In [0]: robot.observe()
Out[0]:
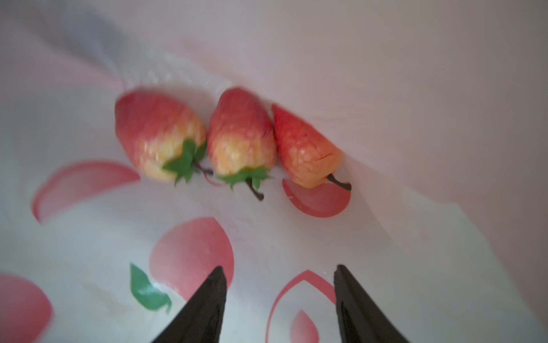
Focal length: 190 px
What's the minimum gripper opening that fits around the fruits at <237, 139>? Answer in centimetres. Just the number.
6.2
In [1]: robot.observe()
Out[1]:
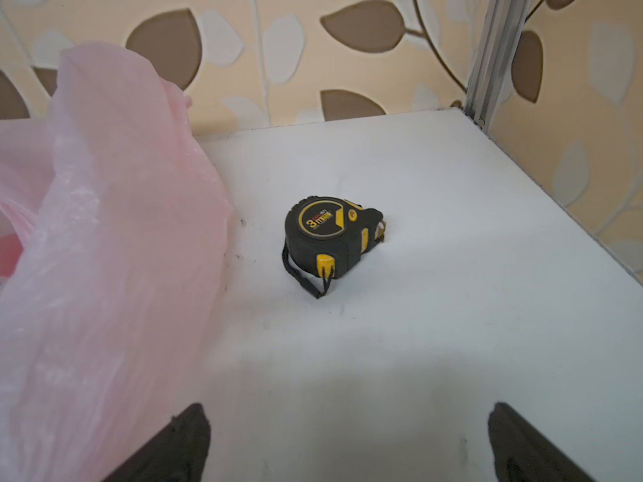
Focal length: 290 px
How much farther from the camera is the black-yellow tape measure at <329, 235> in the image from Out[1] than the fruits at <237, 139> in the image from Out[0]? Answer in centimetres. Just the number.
4.7
